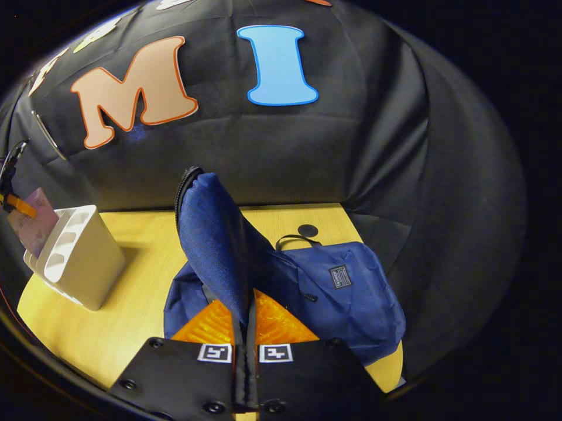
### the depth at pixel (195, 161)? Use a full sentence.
Seen from the camera, pixel (195, 161) lies at a depth of 0.436m.

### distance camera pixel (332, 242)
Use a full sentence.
The depth of pixel (332, 242) is 0.452m.

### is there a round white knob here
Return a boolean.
false

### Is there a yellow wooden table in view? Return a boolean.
true

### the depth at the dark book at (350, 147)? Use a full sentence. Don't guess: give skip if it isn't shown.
skip

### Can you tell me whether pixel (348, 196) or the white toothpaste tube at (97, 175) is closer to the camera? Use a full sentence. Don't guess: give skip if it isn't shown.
skip

